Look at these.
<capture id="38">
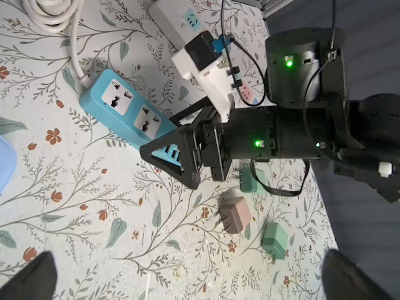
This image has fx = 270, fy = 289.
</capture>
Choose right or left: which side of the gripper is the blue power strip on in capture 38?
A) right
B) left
B

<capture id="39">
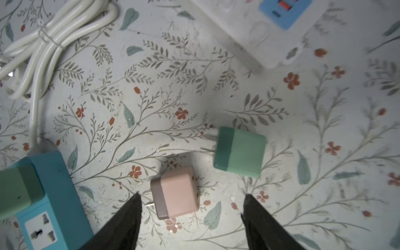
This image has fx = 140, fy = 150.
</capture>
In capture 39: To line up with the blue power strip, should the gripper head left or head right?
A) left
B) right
B

